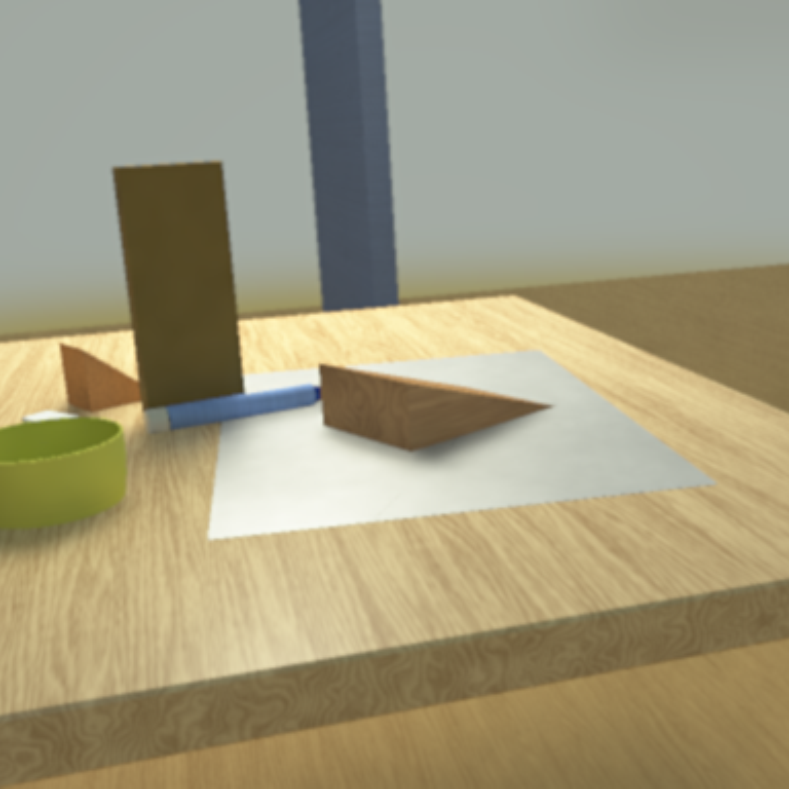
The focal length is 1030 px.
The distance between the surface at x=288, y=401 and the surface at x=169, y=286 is 11.9 cm.
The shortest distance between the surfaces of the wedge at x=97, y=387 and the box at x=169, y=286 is 5.7 cm.
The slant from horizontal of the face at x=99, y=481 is 86 degrees.
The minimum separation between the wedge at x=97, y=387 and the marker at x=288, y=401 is 8.4 cm.
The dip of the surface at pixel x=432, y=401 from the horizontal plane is 90 degrees.
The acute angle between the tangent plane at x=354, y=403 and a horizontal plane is 90 degrees.
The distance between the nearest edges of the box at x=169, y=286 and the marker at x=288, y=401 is 0.6 cm.
